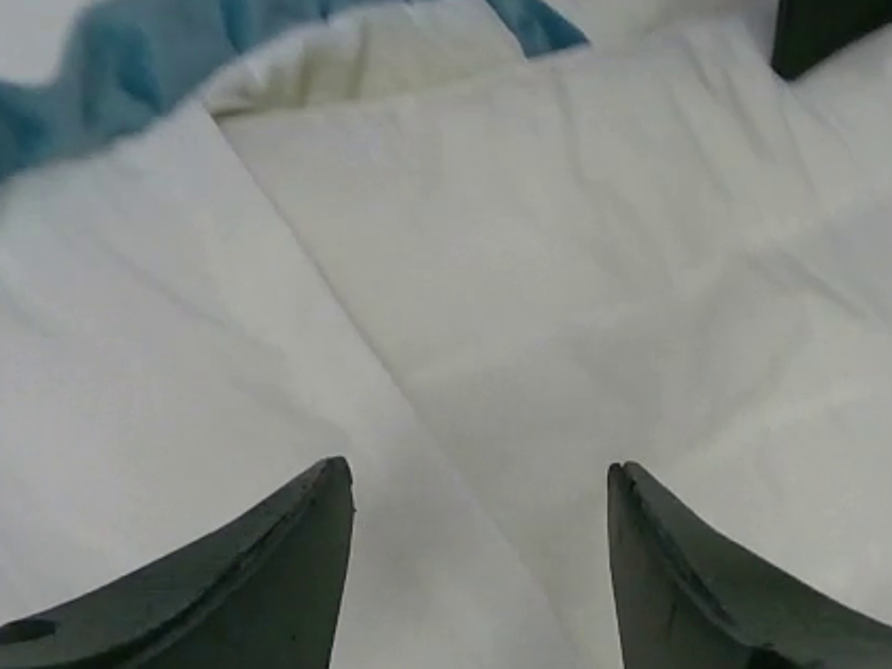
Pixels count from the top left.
Query: Does reaching the blue ruffle at pixel x=145, y=47 mean moving the hand left or right?
Result: Left.
Query: Tell me whether the jaws would still fall short of the blue ruffle at pixel x=145, y=47 once pushed 20 cm along their axis.
Result: Yes.
Query: What's the along-axis gap between the gripper tips and the white pillow at pixel x=878, y=302?
Result: 18.6 cm.
